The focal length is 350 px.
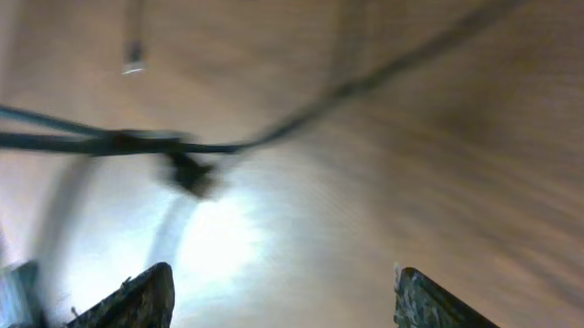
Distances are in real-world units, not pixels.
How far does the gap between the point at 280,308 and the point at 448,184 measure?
0.362 ft

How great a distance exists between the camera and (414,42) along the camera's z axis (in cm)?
15.8

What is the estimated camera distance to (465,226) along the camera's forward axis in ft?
0.455

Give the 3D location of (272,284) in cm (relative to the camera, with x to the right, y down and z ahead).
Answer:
(-1.1, 6.7, 19.4)

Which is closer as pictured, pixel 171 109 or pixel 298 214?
pixel 298 214

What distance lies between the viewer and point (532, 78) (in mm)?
129

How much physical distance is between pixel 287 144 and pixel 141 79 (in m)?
0.181

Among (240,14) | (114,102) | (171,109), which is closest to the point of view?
(240,14)

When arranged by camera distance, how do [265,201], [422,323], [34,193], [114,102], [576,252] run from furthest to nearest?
1. [34,193]
2. [114,102]
3. [265,201]
4. [576,252]
5. [422,323]

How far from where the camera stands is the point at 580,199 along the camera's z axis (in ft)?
0.388

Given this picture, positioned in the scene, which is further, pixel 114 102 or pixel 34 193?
pixel 34 193

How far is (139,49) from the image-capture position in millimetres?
312

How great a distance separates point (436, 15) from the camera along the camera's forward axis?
0.153 m

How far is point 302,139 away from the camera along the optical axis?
19.1 centimetres

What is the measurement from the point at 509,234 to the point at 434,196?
30 mm

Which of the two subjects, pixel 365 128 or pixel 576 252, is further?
pixel 365 128

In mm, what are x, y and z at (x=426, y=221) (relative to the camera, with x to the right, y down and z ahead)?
(57, 25, 148)

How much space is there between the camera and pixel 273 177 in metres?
0.201

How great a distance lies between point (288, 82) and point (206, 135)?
7.6 centimetres

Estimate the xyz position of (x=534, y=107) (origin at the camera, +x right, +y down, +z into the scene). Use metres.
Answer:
(0.091, -0.021, 0.128)

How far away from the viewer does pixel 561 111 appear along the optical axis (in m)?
0.124

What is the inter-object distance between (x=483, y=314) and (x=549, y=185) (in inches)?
2.13

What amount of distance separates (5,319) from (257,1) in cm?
43.5
